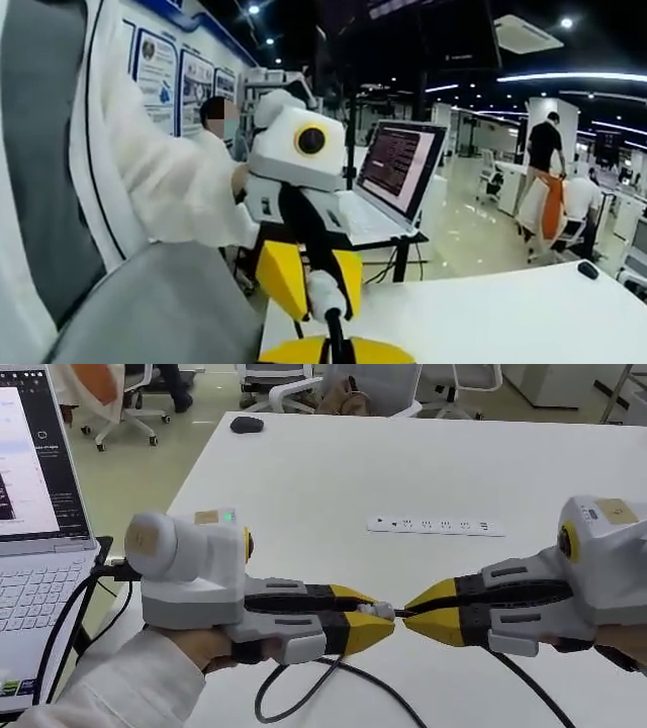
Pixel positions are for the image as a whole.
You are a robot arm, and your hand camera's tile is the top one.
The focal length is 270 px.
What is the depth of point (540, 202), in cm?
203.6
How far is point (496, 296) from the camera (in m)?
0.586
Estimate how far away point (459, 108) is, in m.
4.959
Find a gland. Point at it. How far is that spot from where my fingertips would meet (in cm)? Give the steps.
Where the fingertips would meet: at (350, 340), depth ≈ 12.5 cm
Gland: at (326, 291), depth ≈ 14.3 cm
Forward = object depth - fingertip depth = 14.3 - 12.5 = 1.8 cm
Right of the fingertips ≈ -1.3 cm
Down from the fingertips ≈ -2.1 cm
Total distance = √(forward² + right² + down²) = √(1.8² + (-1.3)² + (-2.1)²) = 3.1 cm
